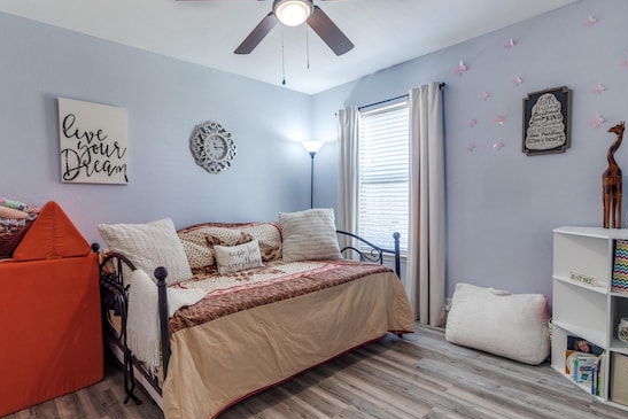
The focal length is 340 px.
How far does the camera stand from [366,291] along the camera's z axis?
2564 millimetres

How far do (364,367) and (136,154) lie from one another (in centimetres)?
235

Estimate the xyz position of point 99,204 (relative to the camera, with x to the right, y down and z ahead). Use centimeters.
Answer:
(-163, -4, 247)

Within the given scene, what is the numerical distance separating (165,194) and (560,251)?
2915 mm

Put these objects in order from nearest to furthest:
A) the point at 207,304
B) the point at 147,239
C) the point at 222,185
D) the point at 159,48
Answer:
1. the point at 207,304
2. the point at 147,239
3. the point at 159,48
4. the point at 222,185

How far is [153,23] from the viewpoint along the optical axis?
227 centimetres

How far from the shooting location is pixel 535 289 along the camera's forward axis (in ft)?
8.47

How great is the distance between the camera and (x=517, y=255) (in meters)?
2.65

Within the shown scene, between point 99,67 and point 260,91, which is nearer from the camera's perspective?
point 99,67

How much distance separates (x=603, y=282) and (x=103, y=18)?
353 centimetres

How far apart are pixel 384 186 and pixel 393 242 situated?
1.86 feet

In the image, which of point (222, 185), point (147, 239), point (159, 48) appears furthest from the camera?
point (222, 185)

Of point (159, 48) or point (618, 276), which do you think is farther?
point (159, 48)

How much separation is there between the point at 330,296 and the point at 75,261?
1582 mm

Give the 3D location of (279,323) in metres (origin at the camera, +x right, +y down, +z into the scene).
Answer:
(-0.21, 0.66, 1.99)

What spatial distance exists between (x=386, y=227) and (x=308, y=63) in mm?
1747

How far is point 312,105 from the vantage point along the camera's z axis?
4.07 metres

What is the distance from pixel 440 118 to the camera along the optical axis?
293cm

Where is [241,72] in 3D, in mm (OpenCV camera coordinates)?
(-715, -1343, 3252)

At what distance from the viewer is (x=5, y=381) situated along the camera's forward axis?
1705 mm

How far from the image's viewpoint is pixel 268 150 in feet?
11.9

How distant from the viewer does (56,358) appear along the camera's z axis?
1.87 metres

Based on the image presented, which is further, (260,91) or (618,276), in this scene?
(260,91)
